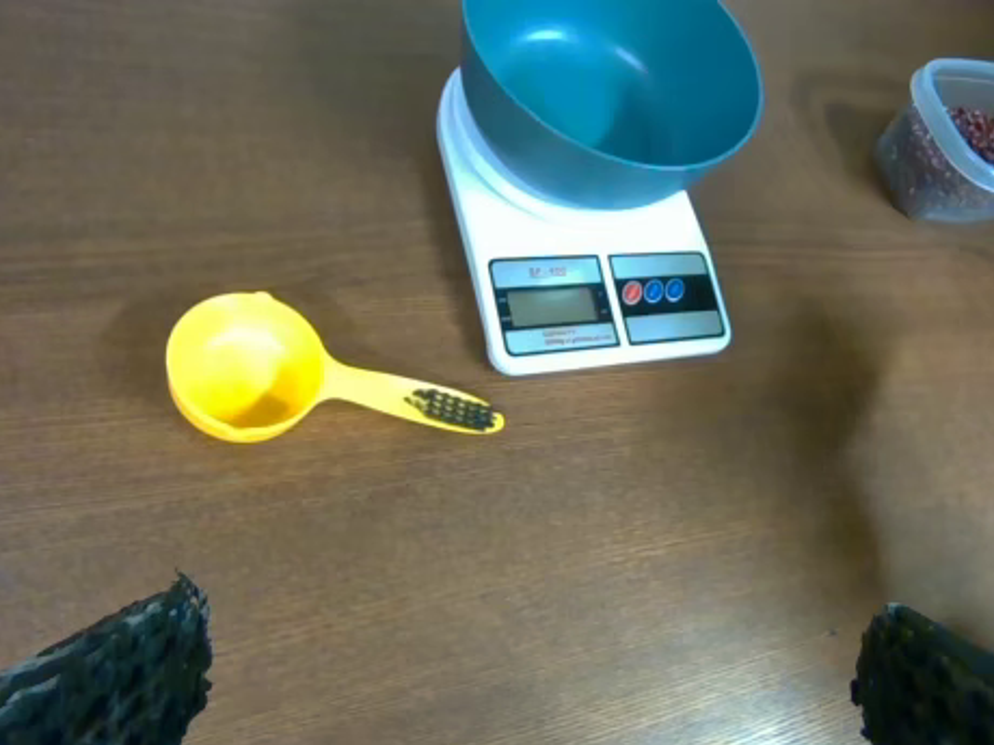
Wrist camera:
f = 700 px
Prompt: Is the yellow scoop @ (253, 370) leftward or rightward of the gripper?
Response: left

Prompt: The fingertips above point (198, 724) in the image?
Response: yes

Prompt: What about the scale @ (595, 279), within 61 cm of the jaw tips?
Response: yes

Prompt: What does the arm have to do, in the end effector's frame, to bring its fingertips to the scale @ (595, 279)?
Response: 2.8 cm to the right; 4.7 cm down; 31.3 cm forward

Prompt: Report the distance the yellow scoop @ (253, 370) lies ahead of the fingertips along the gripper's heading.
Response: 22.6 cm

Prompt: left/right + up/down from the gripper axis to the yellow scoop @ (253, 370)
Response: 13.5 cm to the left; 6.3 cm down

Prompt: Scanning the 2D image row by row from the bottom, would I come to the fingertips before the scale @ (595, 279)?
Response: yes

